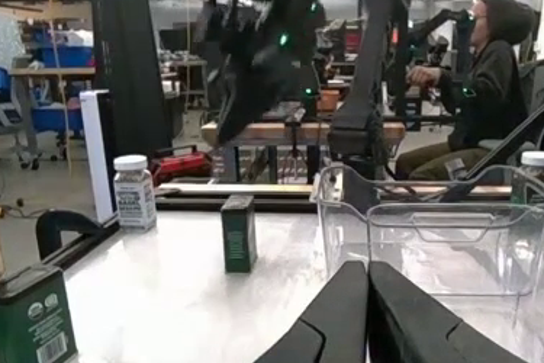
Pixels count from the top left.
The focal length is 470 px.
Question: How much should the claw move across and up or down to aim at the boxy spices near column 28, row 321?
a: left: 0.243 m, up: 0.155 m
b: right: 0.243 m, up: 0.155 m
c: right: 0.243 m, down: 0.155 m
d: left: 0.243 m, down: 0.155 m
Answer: d: left: 0.243 m, down: 0.155 m

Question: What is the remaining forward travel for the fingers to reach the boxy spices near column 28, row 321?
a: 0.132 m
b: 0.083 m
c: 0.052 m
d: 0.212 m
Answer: d: 0.212 m

